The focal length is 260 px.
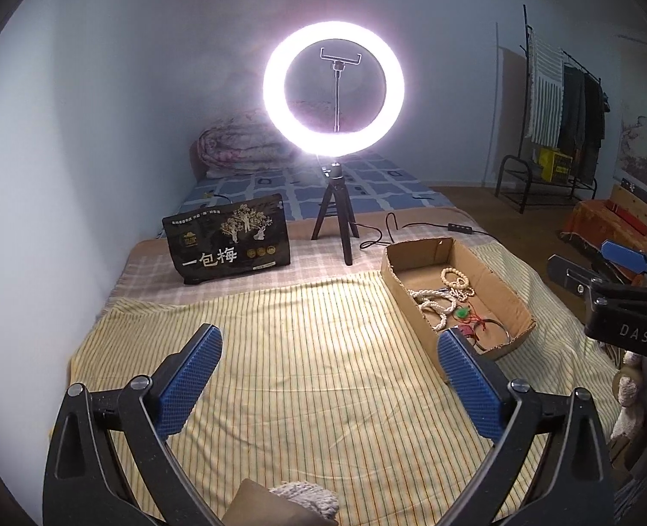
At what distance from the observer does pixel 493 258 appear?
1.707ft

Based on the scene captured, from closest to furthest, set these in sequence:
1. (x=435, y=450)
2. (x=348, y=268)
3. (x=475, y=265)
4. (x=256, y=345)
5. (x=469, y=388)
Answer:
(x=469, y=388) < (x=435, y=450) < (x=256, y=345) < (x=475, y=265) < (x=348, y=268)

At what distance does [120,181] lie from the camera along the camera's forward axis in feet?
1.674

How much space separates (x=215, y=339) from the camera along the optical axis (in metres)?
0.094

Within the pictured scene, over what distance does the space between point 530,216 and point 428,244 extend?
1744 millimetres

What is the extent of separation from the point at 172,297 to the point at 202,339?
447 millimetres

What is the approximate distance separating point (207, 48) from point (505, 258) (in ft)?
5.799

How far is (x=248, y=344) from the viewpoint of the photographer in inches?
14.78

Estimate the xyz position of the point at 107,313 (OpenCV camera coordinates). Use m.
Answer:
(-0.428, 0.105, 0.386)

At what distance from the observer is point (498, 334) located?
35.0 cm

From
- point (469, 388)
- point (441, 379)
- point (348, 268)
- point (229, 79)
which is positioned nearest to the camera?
point (469, 388)

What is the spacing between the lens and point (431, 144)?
5.770 ft

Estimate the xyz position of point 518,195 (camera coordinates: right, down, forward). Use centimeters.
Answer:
(172.9, -57.6, 181.4)

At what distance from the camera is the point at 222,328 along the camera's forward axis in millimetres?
395

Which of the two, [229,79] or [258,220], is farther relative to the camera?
[229,79]

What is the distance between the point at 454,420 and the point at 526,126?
2131 mm

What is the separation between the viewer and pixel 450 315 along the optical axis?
403 mm

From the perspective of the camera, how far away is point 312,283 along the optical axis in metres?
0.479

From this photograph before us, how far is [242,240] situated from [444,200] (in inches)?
28.69

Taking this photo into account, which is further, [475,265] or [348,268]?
[348,268]

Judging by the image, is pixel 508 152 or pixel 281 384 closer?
pixel 281 384

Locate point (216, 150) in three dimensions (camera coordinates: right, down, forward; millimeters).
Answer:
(-495, -512, 1060)

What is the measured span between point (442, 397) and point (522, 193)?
8.026ft
